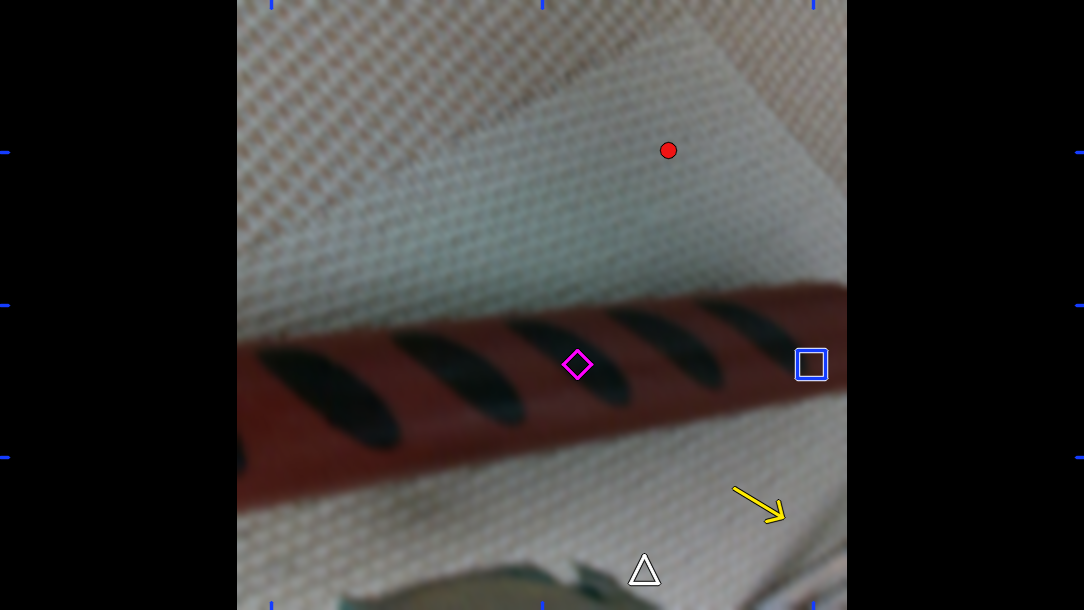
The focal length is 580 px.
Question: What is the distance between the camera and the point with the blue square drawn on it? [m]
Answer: 0.080 metres

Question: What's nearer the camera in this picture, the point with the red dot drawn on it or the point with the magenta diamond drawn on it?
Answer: the point with the magenta diamond drawn on it

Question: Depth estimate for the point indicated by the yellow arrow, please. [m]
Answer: 0.097 metres

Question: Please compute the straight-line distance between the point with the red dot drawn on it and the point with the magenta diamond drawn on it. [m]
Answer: 0.042 metres

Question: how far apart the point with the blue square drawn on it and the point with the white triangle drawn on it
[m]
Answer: 0.036 metres

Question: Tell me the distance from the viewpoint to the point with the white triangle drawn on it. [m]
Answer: 0.088 metres

